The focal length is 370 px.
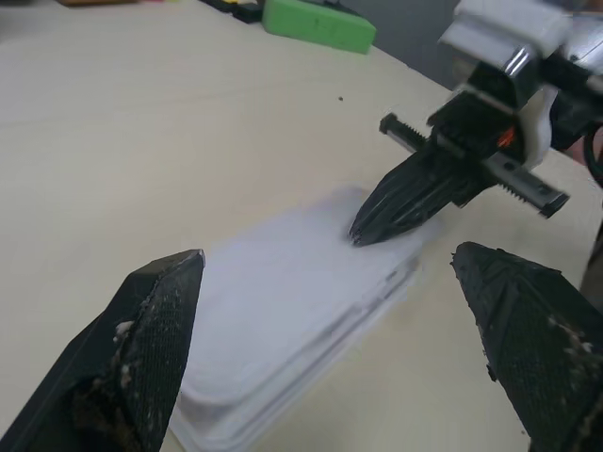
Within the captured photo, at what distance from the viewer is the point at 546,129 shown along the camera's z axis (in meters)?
0.223

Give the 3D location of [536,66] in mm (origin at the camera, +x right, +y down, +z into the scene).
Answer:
(112, -77, 175)

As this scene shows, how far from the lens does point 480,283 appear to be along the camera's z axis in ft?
0.283

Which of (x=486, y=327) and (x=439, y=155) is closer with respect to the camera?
(x=486, y=327)

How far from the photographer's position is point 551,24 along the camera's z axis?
0.163 metres

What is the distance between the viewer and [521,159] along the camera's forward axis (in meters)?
0.238

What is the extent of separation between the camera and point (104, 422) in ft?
0.186

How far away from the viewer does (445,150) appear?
0.230 meters

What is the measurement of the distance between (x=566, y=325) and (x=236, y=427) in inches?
6.22

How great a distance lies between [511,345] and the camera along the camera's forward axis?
0.076m

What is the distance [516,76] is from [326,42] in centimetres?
57.3

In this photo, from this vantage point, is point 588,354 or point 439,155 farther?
point 439,155

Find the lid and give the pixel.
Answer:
[283, 291]

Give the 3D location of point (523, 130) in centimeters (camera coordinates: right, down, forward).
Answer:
(13.5, -5.9, 22.4)

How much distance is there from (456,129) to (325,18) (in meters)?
0.560

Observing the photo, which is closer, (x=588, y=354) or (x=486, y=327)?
(x=588, y=354)

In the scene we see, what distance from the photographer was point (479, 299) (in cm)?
8.8

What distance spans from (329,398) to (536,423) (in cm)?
14.6
